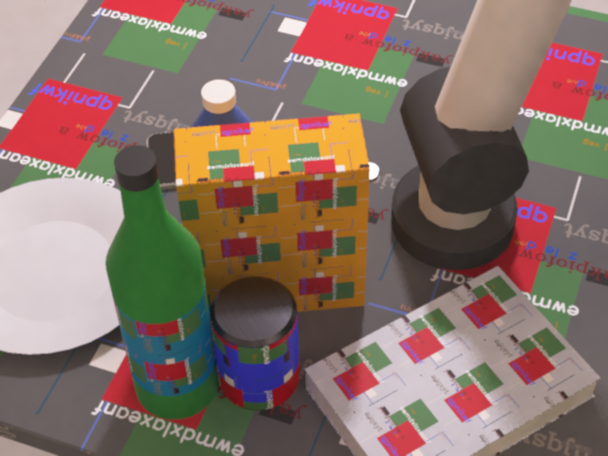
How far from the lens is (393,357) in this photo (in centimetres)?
105.3

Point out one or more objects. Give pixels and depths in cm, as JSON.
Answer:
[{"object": "can", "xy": [256, 342], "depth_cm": 97.3}, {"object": "plate", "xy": [56, 264], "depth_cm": 116.1}]

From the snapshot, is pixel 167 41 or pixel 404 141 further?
pixel 167 41

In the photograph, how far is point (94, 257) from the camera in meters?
1.166

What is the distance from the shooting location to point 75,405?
1.064 metres

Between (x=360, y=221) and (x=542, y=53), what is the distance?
0.211 m

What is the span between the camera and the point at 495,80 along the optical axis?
0.996 meters

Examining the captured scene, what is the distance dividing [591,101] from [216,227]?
1.655 ft

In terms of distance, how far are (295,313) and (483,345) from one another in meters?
0.184

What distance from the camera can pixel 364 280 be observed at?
43.16 inches

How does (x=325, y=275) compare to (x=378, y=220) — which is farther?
(x=378, y=220)

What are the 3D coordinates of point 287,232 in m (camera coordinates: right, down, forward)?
(-0.015, 0.004, 1.030)

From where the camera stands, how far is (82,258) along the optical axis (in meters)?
1.165

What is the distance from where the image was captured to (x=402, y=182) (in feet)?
3.873

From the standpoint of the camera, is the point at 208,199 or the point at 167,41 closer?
the point at 208,199

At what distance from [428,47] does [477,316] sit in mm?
402

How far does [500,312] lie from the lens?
108.3 cm

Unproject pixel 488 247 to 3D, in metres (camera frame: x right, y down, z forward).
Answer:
(0.178, 0.019, 1.132)
